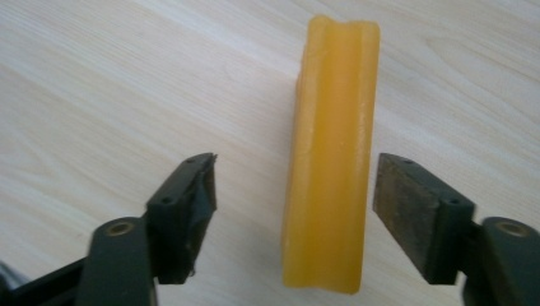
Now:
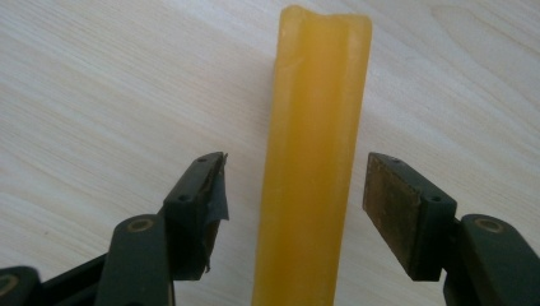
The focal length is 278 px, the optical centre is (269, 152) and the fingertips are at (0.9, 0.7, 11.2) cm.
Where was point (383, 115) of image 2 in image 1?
[391, 125]
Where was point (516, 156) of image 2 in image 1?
[520, 162]
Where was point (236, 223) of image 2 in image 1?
[261, 228]
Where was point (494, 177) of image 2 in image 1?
[503, 182]
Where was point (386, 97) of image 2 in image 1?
[393, 110]
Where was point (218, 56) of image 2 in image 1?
[248, 78]
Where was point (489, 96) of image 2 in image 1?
[486, 109]
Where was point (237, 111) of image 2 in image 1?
[264, 123]
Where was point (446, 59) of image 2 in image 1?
[443, 79]
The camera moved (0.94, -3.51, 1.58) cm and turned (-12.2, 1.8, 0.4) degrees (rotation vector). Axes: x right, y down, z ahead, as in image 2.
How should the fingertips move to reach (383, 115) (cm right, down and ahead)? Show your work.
Same point in image 1: (391, 125)
Lens distortion: small
Corrected for the turn = (391, 125) rotated by (12.2, -1.8, -0.4) degrees = (385, 63)
Disparity in y = 63 − 115 = -52 px
Pixels from centre = 63 − 152 = -89 px
Depth = (focal length × move down − pixels from centre × move ahead) ÷ disparity = (278 × (-3.51) − (-89) × 1.58) ÷ (-52) = (-975.78 − (-140.62)) ÷ (-52) = -835.16 ÷ (-52) = 16.1 cm
Right of the camera = (x − centre x) × depth ÷ focal length = (383 − 269) × 16.1 ÷ 278 = 6.6 cm
Down from the camera = (y − centre y) × depth ÷ focal length = (115 − 152) × 16.1 ÷ 278 = -2.1 cm
From the fingertips = (right, down, depth) − fingertips = (6.6, -2.1, 16.1) − (0.9, 0.7, 11.2) = (5.7, -2.8, 4.9) cm
Is that point where the fingertips would close? no
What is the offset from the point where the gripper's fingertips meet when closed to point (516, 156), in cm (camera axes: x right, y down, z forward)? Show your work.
Same point in image 1: (520, 162)
Lens distortion: small
Corrected for the turn = (520, 162) rotated by (12.2, -1.8, -0.4) degrees = (508, 101)
Disparity in y = 101 − 156 = -55 px
Pixels from centre = 101 − 152 = -51 px
Depth = (focal length × move down − pixels from centre × move ahead) ÷ disparity = (278 × (-3.51) − (-51) × 1.58) ÷ (-55) = (-975.78 − (-80.58)) ÷ (-55) = -895.2 ÷ (-55) = 16.3 cm
Right of the camera = (x − centre x) × depth ÷ focal length = (516 − 269) × 16.3 ÷ 278 = 14.5 cm
Down from the camera = (y − centre y) × depth ÷ focal length = (156 − 152) × 16.3 ÷ 278 = 0.2 cm
From the fingertips = (right, down, depth) − fingertips = (14.5, 0.2, 16.3) − (0.9, 0.7, 11.2) = (13.6, -0.5, 5.1) cm
Is that point where the fingertips would close? no
